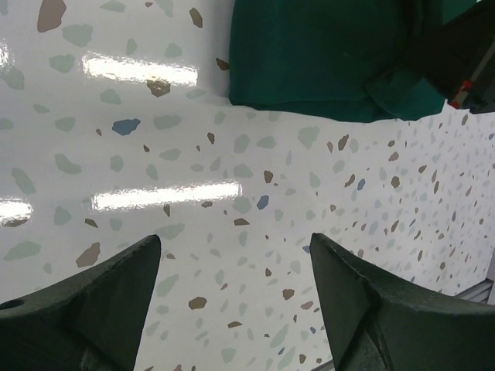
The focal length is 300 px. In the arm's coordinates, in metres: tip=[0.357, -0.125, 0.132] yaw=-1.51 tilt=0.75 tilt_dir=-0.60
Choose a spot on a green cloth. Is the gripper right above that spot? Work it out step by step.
Green cloth: pixel (322, 58)
Spot straight below the gripper: (169, 183)
Error right in the picture ≈ 0.111 m
Error up in the picture ≈ 0.098 m
Picture right, in the arm's axes = (cos(yaw), sin(yaw)) = (cos(-1.51), sin(-1.51)) = (0.061, -0.998)
Picture up, in the arm's axes = (-sin(yaw), cos(yaw)) = (0.998, 0.061)
Move = error right * picture right + error up * picture up = 0.111 * (0.061, -0.998) + 0.098 * (0.998, 0.061) = (0.105, -0.105) m
New position = tip + move = (0.357, -0.125) + (0.105, -0.105) = (0.462, -0.230) m
Distance to move = sqrt(0.105^2 + (-0.105)^2) = 0.148 m
Lined up (within 0.02 m)? 0.148 >= 0.02, so no
